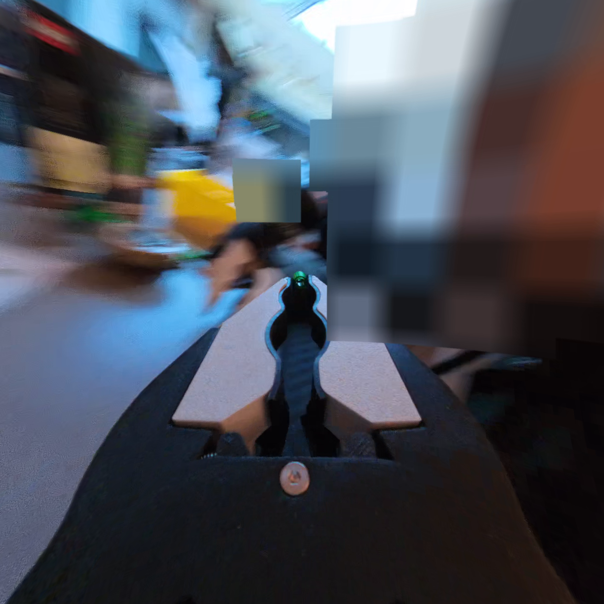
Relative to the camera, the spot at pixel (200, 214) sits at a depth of 61.6 centimetres.
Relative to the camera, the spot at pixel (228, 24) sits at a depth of 474.7 centimetres.
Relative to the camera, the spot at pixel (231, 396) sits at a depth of 7.1 centimetres.
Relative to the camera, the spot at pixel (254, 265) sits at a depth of 33.1 centimetres.
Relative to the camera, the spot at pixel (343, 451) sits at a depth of 5.8 centimetres.
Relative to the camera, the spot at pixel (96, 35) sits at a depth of 436.4 centimetres.
